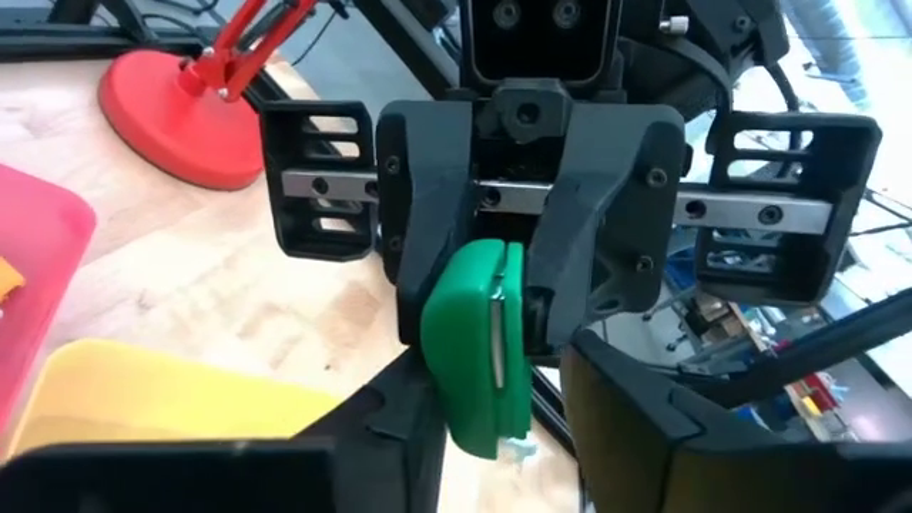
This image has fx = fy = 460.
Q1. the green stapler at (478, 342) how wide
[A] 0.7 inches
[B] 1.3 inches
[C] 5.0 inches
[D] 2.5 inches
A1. A

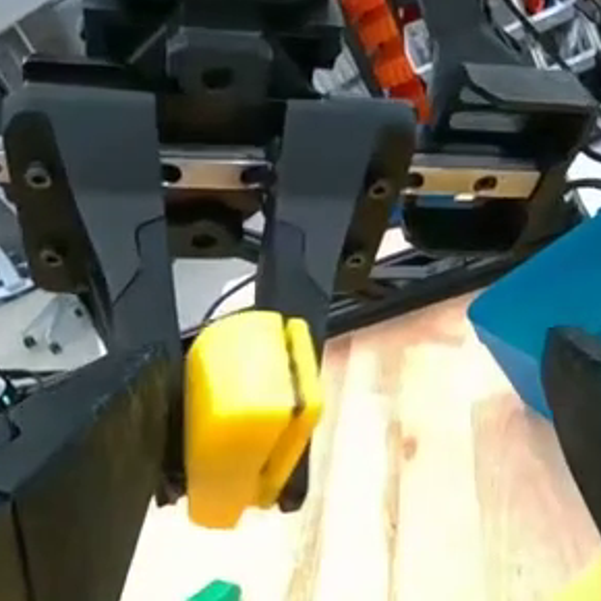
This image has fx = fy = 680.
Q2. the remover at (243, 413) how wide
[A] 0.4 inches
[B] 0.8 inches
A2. B

